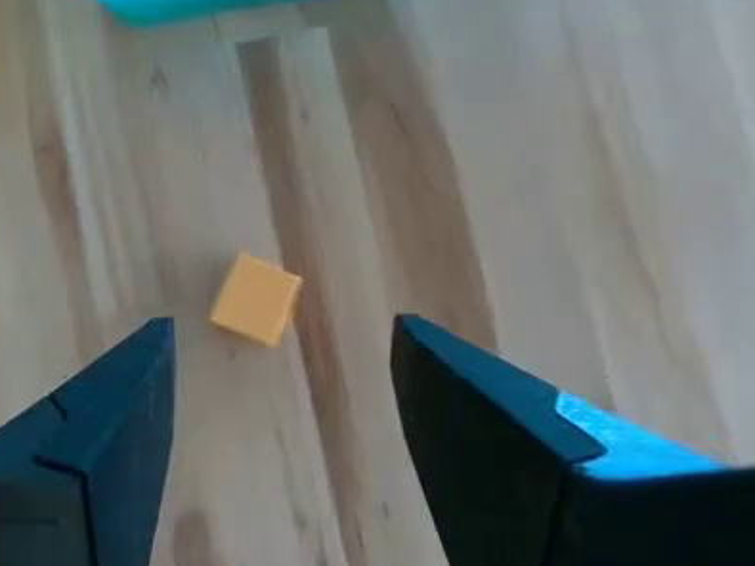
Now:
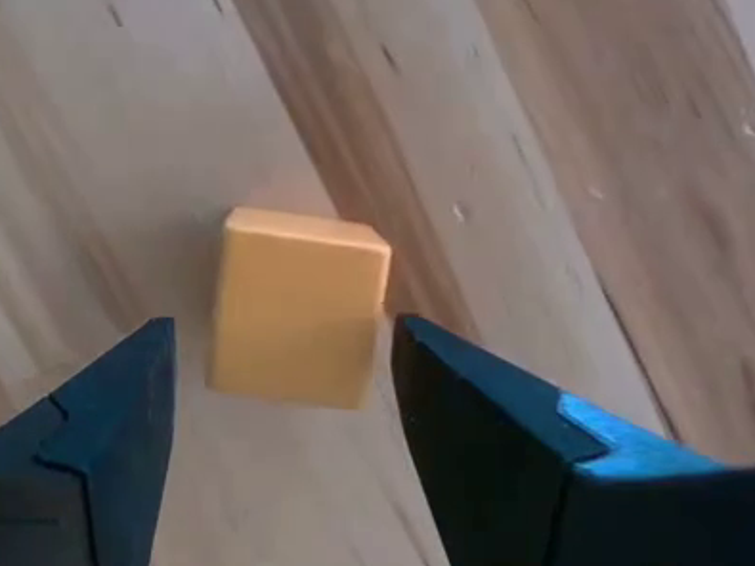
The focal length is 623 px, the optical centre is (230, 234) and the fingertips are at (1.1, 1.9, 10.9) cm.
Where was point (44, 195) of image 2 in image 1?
[149, 228]
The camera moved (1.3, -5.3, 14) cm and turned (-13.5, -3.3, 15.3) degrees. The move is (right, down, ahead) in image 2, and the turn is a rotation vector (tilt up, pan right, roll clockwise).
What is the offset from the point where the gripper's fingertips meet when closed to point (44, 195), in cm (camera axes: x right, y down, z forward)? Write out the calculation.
Match in image 1: (149, 228)
Lens distortion: small
Without the rotation = (149, 228) rotated by (13.5, 3.3, -15.3) degrees = (165, 98)
Shift in x = 165 - 44 = 121 px
Pixels from centre = 165 - 230 = -65 px
Depth = (focal length * move right - pixels from centre * move ahead) / shift = (623 * 1.3 - (-65) * 14) / 121 = (809.9 - (-910)) / 121 = 1719.9 / 121 = 14.2 cm
Right of the camera = (x - centre x) * depth / focal length = (44 - 230) * 14.2 / 623 = -4.2 cm
Down from the camera = (y - centre y) * depth / focal length = (195 - 234) * 14.2 / 623 = -0.9 cm
Offset = (right, down, depth) - fingertips = (-4.2, -0.9, 14.2) - (1.1, 1.9, 10.9) = (-5.3, -2.8, 3.3) cm
Between the fingers? no
